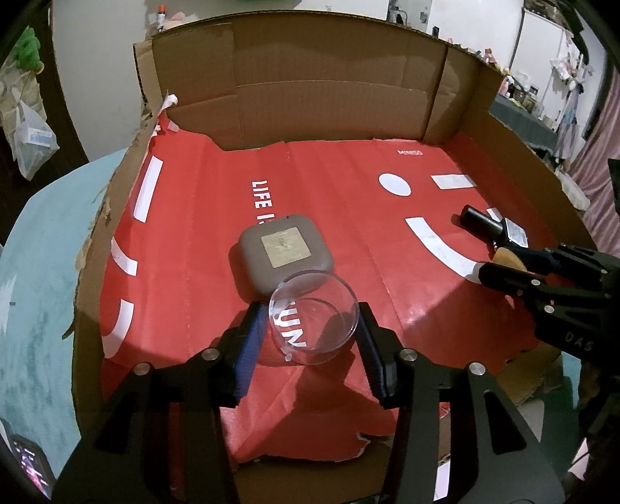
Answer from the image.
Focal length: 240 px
Prompt: Camera distance of the shallow brown cardboard box near [329, 97]? Use m.
Response: 0.197

Prompt: what is distance of the spot at pixel [458, 211] to the camera
Use m.
Response: 0.194

Prompt: The pale label near [285, 252]: less than 0.3 metres from camera?
Response: Yes.

Prompt: What distance separates the spot at pixel [283, 339] from the camera? Use m.
Response: 0.103

Prompt: If I'm looking through this camera, how far away is the spot at pixel [397, 94]? Use m.
Response: 0.202

Prompt: Report the depth value at the spot at pixel [258, 233]. Use m.
Response: 0.137

